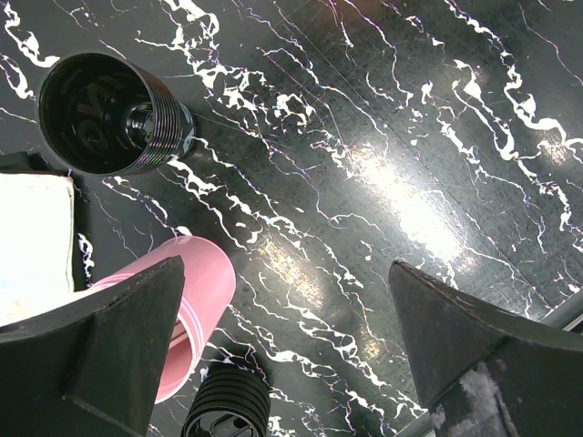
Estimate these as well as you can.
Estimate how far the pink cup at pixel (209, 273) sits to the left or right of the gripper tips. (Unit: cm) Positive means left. +8.1
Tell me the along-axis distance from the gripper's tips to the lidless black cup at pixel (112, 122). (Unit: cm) 20.0
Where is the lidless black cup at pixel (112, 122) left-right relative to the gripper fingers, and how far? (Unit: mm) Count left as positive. +167
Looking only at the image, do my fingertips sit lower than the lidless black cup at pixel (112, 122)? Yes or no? Yes.
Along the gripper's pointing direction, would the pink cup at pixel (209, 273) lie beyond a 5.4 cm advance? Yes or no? Yes.
